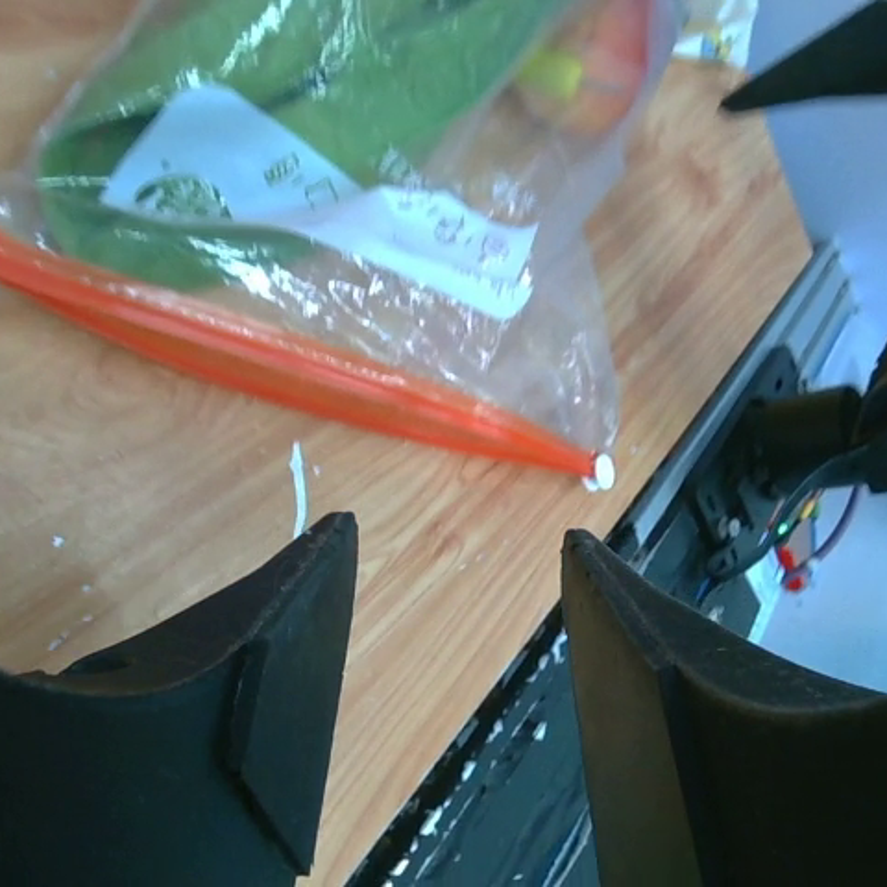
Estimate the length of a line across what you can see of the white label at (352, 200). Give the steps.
Actual span ≈ 13.0 cm
Endpoints: (139, 139), (528, 251)
Span in pixels = sqrt((528 - 139)^2 + (251 - 139)^2) = 405 px
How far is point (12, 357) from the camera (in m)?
0.185
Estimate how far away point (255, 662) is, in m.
0.079
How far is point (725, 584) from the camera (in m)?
0.419
